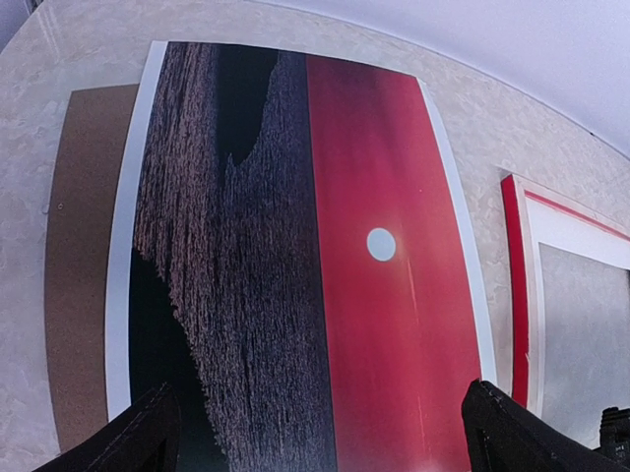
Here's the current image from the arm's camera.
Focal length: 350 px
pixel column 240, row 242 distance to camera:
0.240 meters.
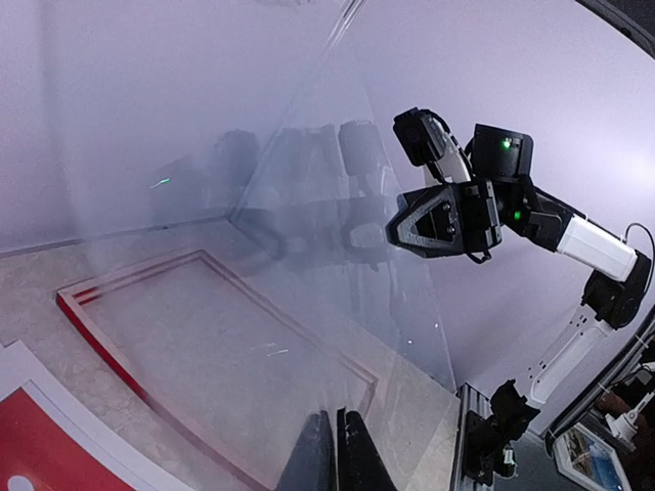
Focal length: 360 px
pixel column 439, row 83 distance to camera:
0.722 meters.
